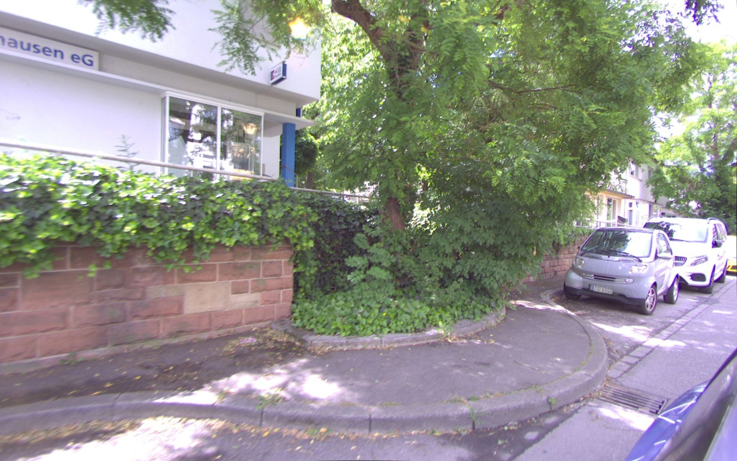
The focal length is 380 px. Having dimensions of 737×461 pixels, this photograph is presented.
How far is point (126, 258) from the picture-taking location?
3615mm

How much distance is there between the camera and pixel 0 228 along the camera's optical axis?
2865mm

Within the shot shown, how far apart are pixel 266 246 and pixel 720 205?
32.6 metres

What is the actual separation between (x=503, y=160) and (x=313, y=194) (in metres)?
3.10

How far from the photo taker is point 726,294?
9142 millimetres

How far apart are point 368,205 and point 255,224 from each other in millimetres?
2877

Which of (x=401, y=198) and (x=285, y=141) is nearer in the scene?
(x=401, y=198)

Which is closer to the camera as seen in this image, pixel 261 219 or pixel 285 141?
pixel 261 219

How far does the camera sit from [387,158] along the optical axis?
179 inches

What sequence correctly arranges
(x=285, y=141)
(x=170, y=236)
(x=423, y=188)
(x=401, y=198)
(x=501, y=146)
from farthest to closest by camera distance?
(x=285, y=141)
(x=423, y=188)
(x=401, y=198)
(x=501, y=146)
(x=170, y=236)

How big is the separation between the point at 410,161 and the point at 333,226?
2000 millimetres

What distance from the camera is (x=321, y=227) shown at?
598 centimetres

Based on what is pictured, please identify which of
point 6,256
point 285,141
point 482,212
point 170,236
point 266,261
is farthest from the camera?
point 285,141

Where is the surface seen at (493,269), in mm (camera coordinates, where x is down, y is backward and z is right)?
(560, -5121, 1749)

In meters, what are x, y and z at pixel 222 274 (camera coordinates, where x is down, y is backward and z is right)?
(0.52, -4.23, -1.56)

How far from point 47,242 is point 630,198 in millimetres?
30696

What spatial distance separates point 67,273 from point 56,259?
149 millimetres

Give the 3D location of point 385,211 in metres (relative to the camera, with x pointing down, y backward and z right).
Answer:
(-0.21, -5.57, 0.32)

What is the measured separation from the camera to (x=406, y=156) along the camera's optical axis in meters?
4.80

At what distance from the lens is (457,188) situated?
5.37 metres

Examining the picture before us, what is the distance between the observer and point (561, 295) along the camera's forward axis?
8.08 m

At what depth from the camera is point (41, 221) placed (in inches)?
120

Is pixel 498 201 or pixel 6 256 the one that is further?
pixel 498 201
